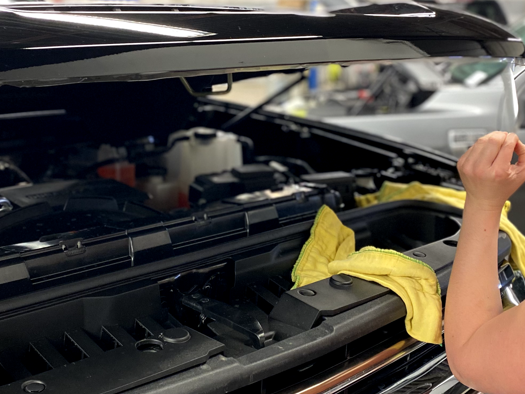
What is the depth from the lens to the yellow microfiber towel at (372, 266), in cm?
108.8
